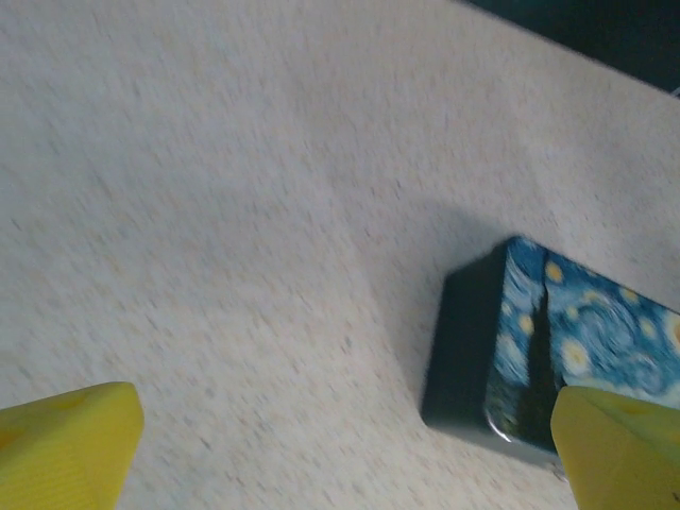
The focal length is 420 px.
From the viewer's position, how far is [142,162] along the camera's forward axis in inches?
10.95

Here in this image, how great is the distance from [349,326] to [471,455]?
12.5 centimetres

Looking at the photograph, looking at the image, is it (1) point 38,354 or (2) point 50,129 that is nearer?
(1) point 38,354

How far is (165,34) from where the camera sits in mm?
320

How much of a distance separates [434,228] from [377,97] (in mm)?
133

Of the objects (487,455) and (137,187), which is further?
(487,455)

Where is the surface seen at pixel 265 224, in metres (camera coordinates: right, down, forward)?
(-0.053, -0.021, 0.294)

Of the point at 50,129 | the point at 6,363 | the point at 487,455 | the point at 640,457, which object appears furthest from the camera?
the point at 487,455

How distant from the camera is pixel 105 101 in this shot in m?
0.28

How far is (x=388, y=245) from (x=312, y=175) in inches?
3.16

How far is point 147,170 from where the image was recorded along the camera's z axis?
10.90 inches

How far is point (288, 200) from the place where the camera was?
1.009 feet

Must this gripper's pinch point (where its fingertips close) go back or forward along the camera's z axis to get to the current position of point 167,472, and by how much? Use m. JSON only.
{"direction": "forward", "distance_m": 0.130}

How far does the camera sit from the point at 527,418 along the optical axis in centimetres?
22.8

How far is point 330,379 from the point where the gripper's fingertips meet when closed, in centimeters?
18.6

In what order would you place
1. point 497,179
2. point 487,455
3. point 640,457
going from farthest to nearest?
1. point 497,179
2. point 487,455
3. point 640,457

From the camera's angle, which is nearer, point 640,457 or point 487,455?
point 640,457

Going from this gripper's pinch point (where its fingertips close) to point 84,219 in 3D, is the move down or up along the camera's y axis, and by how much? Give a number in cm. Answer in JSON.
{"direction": "up", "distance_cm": 5.6}

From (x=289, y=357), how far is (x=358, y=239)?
0.340 ft

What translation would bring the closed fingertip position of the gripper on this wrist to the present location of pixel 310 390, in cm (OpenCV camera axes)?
(-2.0, 5.3, 17.2)

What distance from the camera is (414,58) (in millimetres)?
413

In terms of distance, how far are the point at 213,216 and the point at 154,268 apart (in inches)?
2.04

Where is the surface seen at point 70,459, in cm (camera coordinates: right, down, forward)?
(-4.7, 3.6, 7.1)

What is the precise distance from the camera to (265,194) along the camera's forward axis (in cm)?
30.2

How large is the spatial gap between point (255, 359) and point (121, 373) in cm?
7.6

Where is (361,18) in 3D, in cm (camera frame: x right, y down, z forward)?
(2.2, -23.3, 40.5)

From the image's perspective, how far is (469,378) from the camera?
24.6 centimetres
